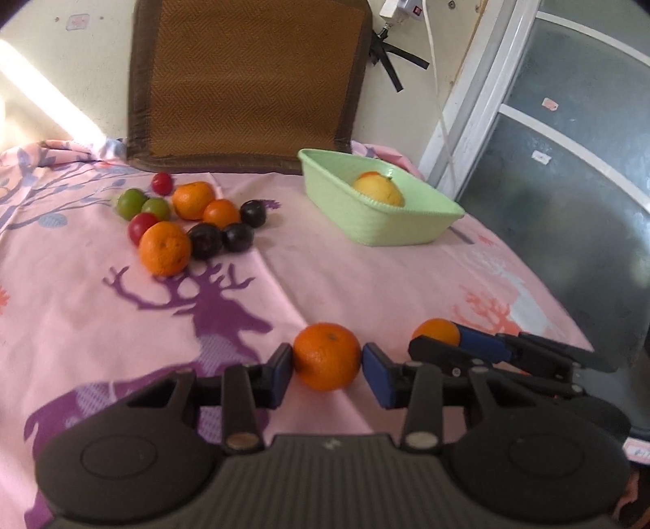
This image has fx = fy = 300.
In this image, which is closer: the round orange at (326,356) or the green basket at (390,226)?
the round orange

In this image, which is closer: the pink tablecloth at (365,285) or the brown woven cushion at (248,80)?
the pink tablecloth

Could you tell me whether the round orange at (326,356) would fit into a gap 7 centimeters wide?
yes

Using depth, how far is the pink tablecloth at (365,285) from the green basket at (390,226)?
7.2 centimeters

